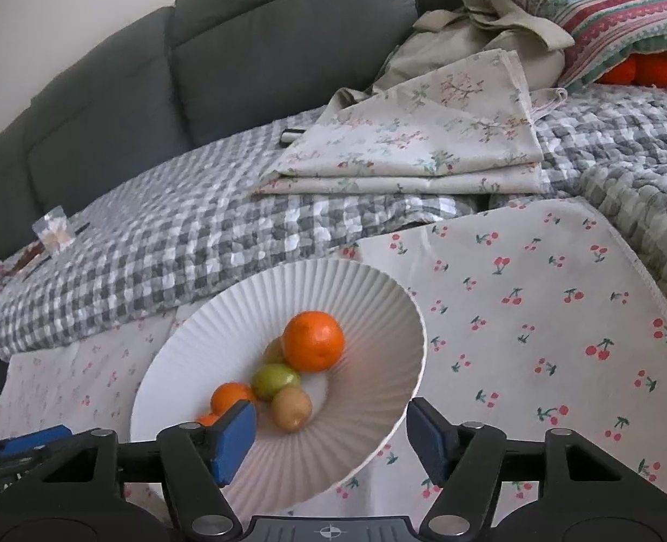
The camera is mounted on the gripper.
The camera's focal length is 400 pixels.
The 3D distance between the surface at (177,171) and the surface at (404,94) comes to 48.0 cm.
The vector from the surface at (232,288) to the surface at (294,500) has a length of 20.5 cm.
Out of the surface at (232,288) and the surface at (192,505), closest to the camera is the surface at (192,505).
Measured from the camera, the surface at (212,197) is 49.9 cm away.
The surface at (294,500) appears at a camera distance of 16.9 cm.
The camera is separated from the surface at (177,171) by 74.7 cm.
